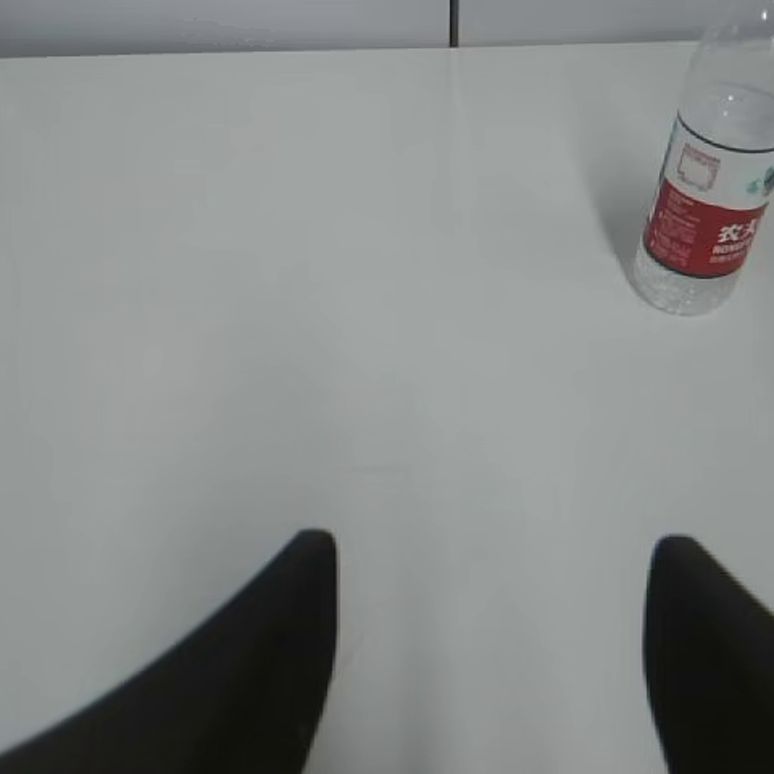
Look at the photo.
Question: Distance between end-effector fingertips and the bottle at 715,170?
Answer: approximately 14.0 in

